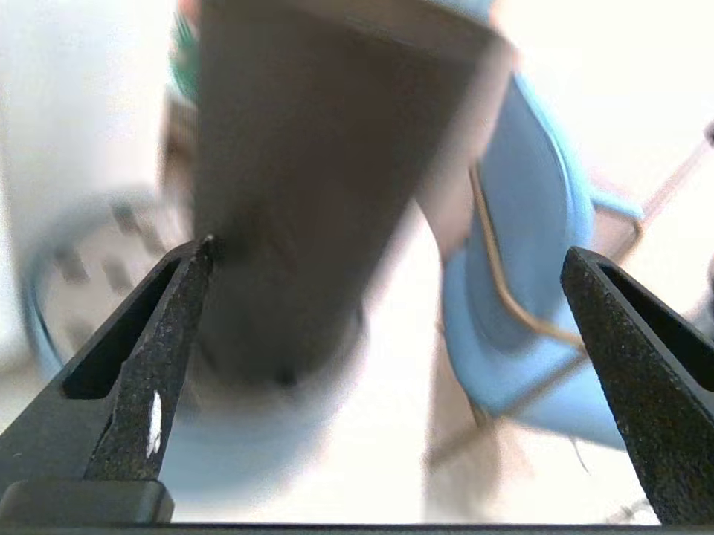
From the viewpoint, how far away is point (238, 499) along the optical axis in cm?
18.4

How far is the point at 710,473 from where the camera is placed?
7.5 centimetres

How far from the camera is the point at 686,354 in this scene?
3.73 inches

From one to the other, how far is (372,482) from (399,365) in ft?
0.257

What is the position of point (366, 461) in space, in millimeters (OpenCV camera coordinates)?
(4, 88, 217)

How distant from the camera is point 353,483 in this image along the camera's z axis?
20.6cm

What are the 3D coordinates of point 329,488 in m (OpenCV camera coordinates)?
(-0.012, 0.093, 0.201)

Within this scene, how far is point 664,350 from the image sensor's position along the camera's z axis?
9.1 cm

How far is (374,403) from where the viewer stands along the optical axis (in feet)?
0.810

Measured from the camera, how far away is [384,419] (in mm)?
240

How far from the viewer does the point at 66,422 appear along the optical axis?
7.2cm

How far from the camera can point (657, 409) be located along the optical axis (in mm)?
89

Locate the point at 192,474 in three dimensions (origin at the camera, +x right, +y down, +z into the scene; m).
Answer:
(-0.062, 0.078, 0.177)
